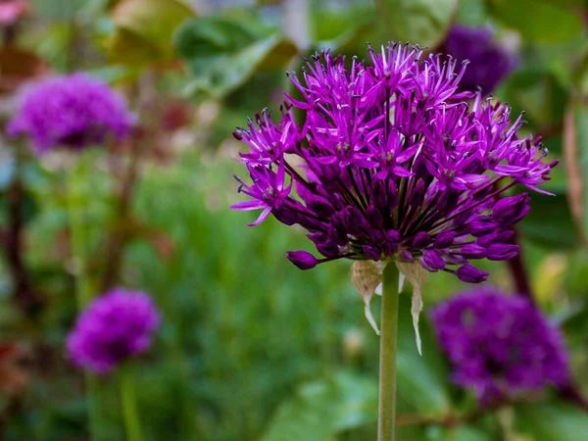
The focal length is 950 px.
Between the large green leaf near [227, 54] and the surface at [269, 182], which is further from where the shot was taken? Tell me briefly. Answer: My answer is the large green leaf near [227, 54].
What's the distance from my viewpoint to the surface at [576, 139]? (Unit: millimetres) Tell me briefly. Answer: Close to 489 mm.
Please compare the surface at [326, 100] and the surface at [79, 110] and say which is nearer to the camera. Tell me briefly. Answer: The surface at [326, 100] sits closer.
Checking: how far is the large green leaf near [227, 54] from the surface at [326, 100]? (Unit: millimetres) Tell me briefly. Answer: Somewhere around 215 mm.
